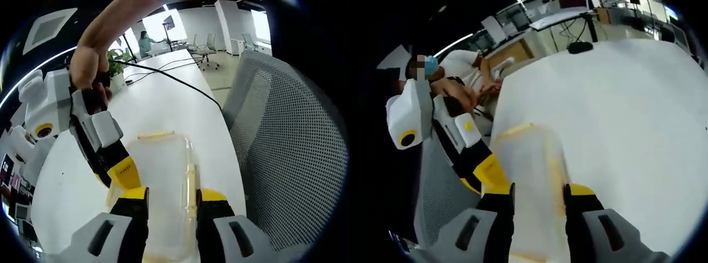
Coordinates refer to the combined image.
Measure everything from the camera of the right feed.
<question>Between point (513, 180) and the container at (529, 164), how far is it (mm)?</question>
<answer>47 millimeters</answer>
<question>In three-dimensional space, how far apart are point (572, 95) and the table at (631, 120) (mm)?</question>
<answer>139 millimeters</answer>
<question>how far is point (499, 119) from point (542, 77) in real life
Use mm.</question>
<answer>185 millimeters</answer>
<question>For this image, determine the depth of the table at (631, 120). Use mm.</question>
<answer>157 millimeters</answer>
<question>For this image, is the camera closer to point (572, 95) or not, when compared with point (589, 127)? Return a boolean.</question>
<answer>false</answer>
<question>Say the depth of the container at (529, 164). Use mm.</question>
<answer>209 millimeters</answer>
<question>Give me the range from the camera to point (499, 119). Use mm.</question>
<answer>323 millimeters</answer>
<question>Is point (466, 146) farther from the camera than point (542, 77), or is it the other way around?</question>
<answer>point (542, 77)</answer>
